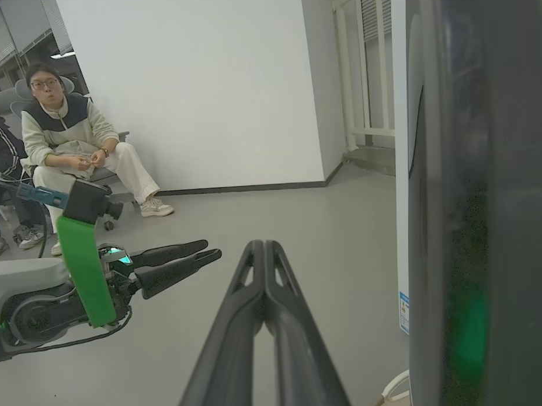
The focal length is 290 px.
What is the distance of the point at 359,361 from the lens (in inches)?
23.89

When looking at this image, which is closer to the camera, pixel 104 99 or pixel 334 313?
pixel 334 313

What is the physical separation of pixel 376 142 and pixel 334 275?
126.1cm

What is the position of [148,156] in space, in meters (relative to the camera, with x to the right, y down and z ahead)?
(-0.879, -0.336, 1.996)

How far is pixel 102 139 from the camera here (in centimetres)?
153.6

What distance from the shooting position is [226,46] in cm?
153.8

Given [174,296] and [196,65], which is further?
[196,65]

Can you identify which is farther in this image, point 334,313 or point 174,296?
point 174,296

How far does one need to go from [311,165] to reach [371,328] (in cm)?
114.7

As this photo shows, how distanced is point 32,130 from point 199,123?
34.29 inches

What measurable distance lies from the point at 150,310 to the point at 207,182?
1135 millimetres

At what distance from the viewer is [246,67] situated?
1572mm

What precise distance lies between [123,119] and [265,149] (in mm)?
1054

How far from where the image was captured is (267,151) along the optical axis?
5.665 ft

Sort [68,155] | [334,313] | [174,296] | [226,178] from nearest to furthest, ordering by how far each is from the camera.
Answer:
[334,313]
[174,296]
[68,155]
[226,178]

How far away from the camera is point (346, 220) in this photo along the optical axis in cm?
124.2

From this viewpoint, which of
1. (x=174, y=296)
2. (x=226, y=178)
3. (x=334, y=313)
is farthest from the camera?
(x=226, y=178)

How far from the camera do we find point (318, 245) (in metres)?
1.09

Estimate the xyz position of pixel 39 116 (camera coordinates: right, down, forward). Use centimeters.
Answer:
(-116.8, -43.6, 134.7)

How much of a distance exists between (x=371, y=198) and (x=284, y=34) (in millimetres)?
952

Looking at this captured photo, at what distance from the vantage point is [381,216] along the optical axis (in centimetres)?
121.9

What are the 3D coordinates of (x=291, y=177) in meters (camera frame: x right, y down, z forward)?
(0.130, -0.153, 1.759)

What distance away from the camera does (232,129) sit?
1.72 m
